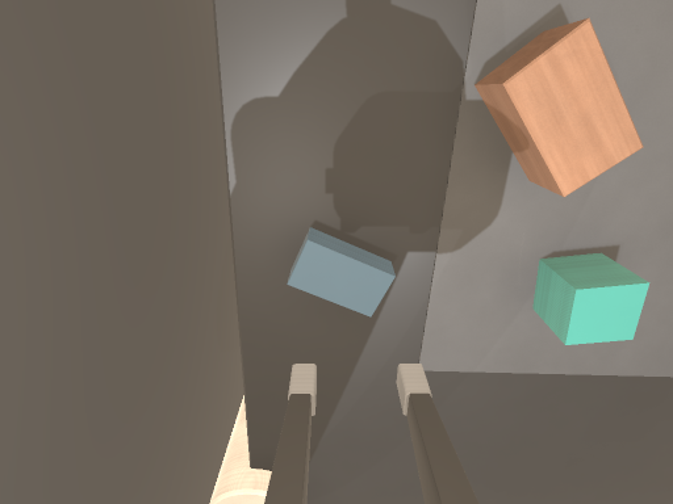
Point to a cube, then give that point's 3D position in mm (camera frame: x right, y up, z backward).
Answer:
(589,298), at (150, -28, -206)

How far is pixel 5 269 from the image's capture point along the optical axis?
367mm

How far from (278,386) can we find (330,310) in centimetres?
9.0

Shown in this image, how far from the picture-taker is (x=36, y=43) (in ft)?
1.276

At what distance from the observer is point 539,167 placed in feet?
0.614

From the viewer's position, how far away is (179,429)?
83.2 cm

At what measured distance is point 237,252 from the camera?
0.243 metres

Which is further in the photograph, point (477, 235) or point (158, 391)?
point (158, 391)

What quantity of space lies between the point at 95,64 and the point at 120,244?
26.1cm

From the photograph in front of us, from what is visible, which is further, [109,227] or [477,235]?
[109,227]

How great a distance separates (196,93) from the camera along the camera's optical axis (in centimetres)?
83.0

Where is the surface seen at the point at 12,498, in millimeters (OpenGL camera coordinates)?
(-362, -275, -389)

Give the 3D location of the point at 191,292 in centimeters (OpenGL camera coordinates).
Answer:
(-35.9, -9.9, -86.0)

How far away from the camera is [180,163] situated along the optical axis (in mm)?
765

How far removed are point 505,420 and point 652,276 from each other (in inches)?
6.51

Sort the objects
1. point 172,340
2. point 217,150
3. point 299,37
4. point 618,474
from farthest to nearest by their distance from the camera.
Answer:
point 217,150 → point 172,340 → point 618,474 → point 299,37

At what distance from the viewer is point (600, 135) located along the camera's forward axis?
6.66 inches

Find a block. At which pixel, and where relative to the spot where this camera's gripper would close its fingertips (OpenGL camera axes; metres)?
(341, 273), offset (-0.005, 0.036, -0.081)

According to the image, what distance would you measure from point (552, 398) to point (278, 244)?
0.268 meters
